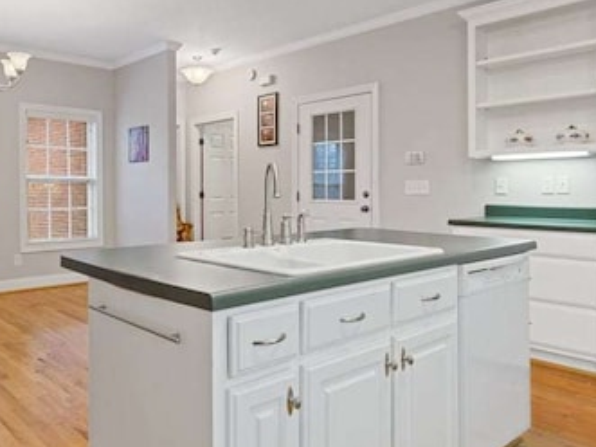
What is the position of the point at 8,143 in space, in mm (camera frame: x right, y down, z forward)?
(-3186, -877, 5308)

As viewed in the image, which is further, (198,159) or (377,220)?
(198,159)

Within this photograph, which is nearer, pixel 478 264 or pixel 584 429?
pixel 478 264

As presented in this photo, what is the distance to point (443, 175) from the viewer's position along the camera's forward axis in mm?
4658

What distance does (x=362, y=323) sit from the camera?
1.66m

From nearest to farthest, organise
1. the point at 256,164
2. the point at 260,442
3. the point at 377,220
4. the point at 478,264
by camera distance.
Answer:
the point at 260,442 → the point at 478,264 → the point at 377,220 → the point at 256,164

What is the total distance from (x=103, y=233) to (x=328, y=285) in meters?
5.34

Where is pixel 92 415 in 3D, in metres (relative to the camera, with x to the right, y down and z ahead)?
(-0.64, 0.60, 1.60)

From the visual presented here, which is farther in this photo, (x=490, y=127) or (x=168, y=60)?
(x=168, y=60)

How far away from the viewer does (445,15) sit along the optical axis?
457 centimetres

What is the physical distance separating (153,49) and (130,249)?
4290 mm

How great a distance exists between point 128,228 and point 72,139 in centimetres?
127

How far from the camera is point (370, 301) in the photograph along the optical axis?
1692mm

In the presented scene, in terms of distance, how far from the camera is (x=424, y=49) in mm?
4724

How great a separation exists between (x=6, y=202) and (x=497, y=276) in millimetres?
5007

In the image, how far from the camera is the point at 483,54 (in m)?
4.28

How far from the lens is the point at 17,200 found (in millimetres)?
5436

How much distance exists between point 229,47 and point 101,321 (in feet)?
15.5

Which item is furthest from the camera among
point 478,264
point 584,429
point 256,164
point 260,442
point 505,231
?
point 256,164

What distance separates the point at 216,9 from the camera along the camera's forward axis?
4.48 metres

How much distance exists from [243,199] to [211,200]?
2.72ft

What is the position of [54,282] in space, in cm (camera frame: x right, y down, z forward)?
(-283, 69, 580)

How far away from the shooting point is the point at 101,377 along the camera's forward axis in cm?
156
